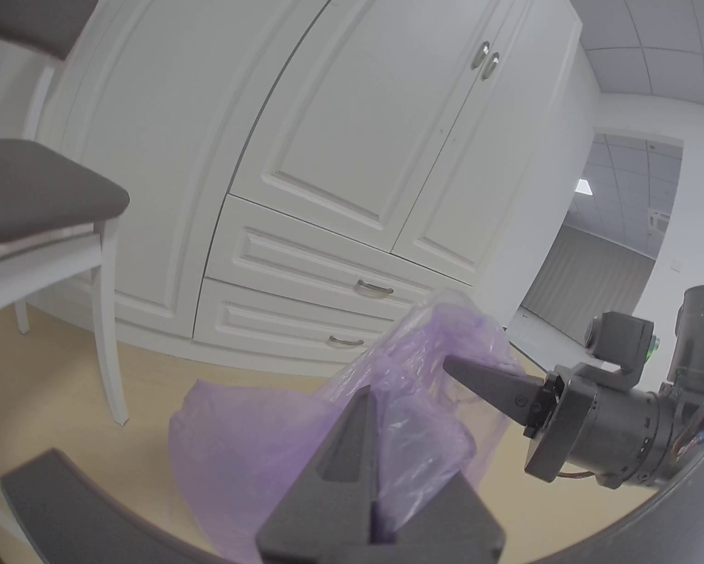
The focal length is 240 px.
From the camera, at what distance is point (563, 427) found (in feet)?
0.26

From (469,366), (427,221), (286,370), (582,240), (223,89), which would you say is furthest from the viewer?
(582,240)

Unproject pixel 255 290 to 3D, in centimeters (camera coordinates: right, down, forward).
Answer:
(-22.0, 2.1, 53.2)

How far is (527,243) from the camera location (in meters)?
1.66

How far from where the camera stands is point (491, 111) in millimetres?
498

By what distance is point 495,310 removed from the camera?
188.0 cm

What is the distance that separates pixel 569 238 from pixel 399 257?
286.15 inches

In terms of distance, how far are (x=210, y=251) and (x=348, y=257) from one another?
30.4 cm

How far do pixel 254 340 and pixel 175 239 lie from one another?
30.7cm

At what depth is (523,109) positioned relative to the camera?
1.706 feet

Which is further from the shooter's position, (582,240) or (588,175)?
(582,240)

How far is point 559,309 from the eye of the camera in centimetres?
495.2

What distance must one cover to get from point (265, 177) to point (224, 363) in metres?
0.49

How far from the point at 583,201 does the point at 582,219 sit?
41.83 inches

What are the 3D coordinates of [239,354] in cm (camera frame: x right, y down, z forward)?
(-30.2, 19.5, 60.4)

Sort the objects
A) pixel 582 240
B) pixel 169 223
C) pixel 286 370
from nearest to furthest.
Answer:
pixel 169 223 → pixel 286 370 → pixel 582 240

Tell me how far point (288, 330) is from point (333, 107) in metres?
0.53

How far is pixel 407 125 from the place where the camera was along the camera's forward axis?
0.46 m

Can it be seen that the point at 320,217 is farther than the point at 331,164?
Yes

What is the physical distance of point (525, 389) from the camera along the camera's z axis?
0.11 metres

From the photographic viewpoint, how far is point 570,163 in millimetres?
1445

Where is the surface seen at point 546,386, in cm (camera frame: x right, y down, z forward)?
(11.3, 6.5, 10.7)

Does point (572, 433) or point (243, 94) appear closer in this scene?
point (572, 433)
